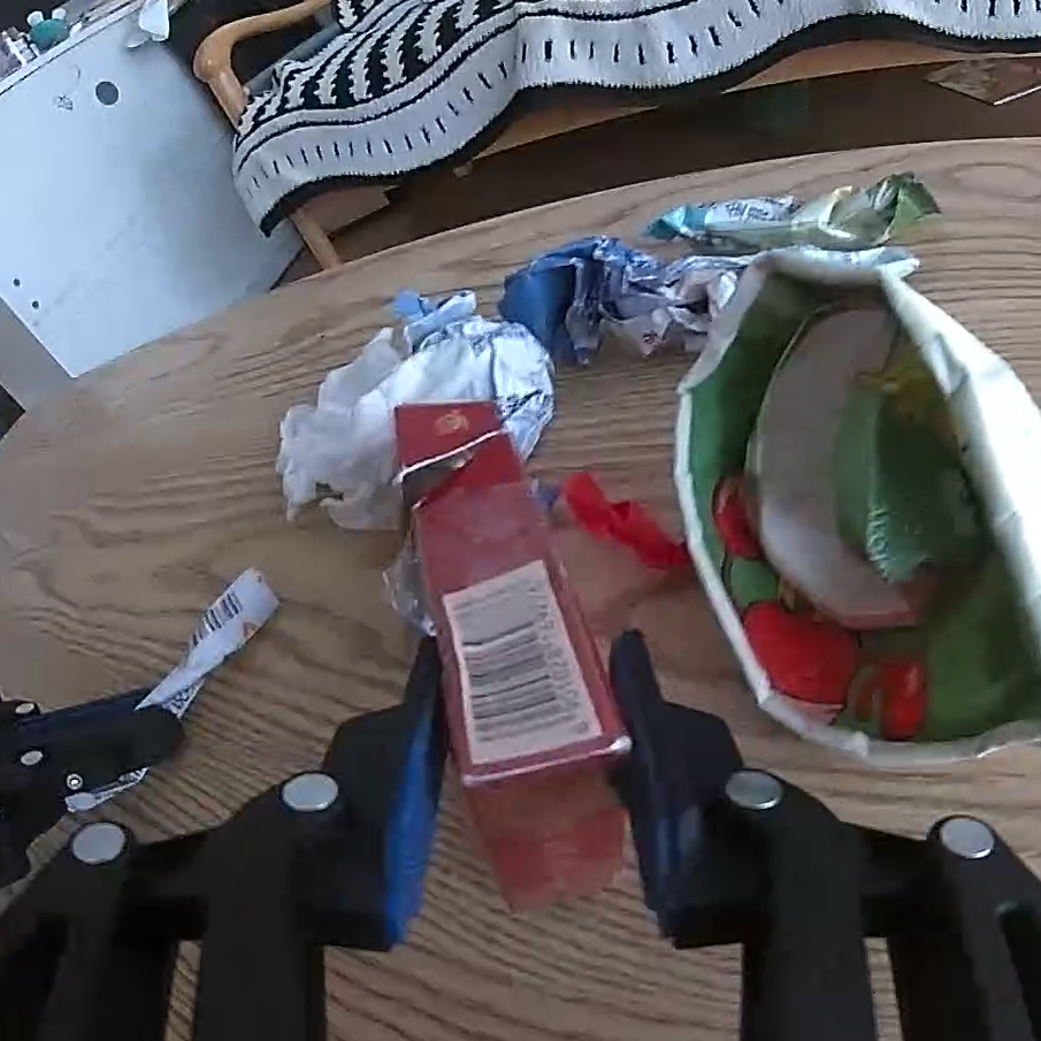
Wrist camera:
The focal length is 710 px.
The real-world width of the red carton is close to 2 cm.
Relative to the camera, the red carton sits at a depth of 9 cm.
